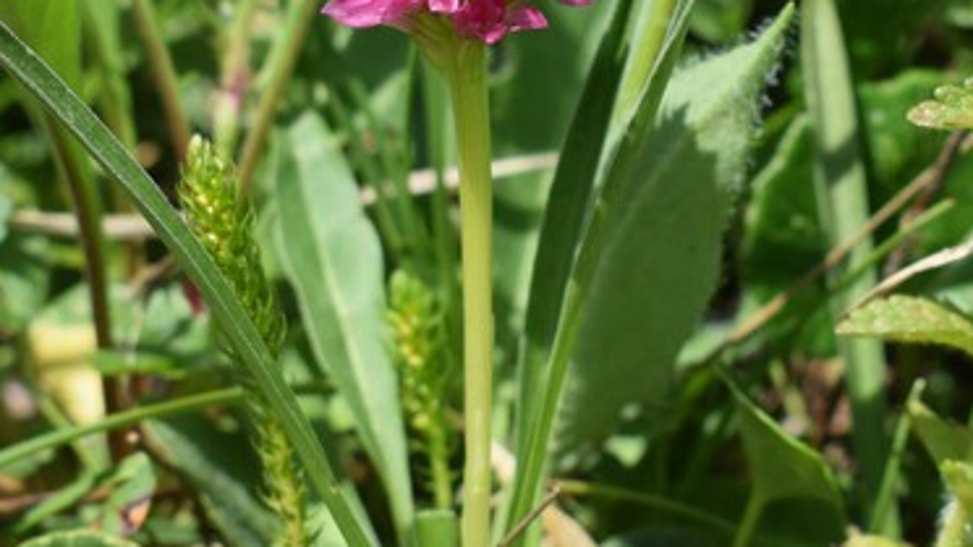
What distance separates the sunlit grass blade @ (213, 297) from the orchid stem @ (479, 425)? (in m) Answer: 0.029
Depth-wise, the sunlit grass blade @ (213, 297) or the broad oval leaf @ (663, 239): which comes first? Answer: sunlit grass blade
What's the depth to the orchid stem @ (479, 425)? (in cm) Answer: 23.1
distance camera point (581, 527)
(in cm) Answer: 27.3
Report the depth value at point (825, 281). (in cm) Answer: 27.9
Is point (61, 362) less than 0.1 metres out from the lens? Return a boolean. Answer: False
